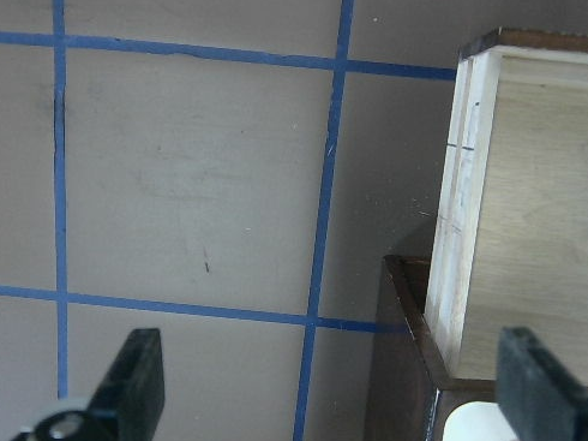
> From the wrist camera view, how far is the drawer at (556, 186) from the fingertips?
Approximately 272 millimetres
